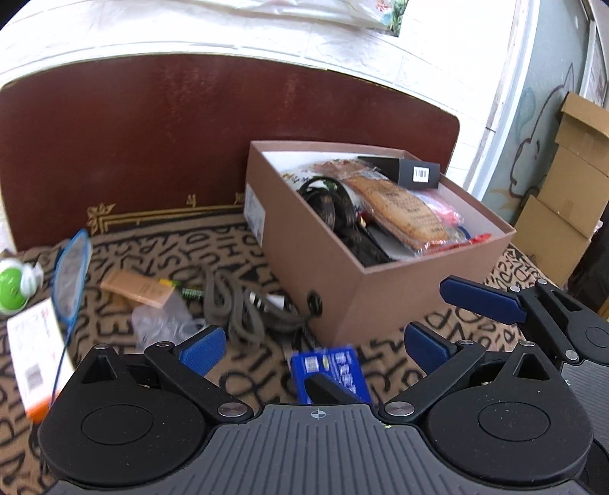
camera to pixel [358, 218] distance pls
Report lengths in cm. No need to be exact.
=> Approximately 30 centimeters.
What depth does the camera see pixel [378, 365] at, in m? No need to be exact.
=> Approximately 0.26 meters.
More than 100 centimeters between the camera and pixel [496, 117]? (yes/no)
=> No.
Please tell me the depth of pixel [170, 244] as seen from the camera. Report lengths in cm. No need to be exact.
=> Approximately 33 centimeters.
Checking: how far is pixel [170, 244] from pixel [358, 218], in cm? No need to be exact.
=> Approximately 24 centimeters.
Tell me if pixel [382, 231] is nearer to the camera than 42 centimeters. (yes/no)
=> Yes.
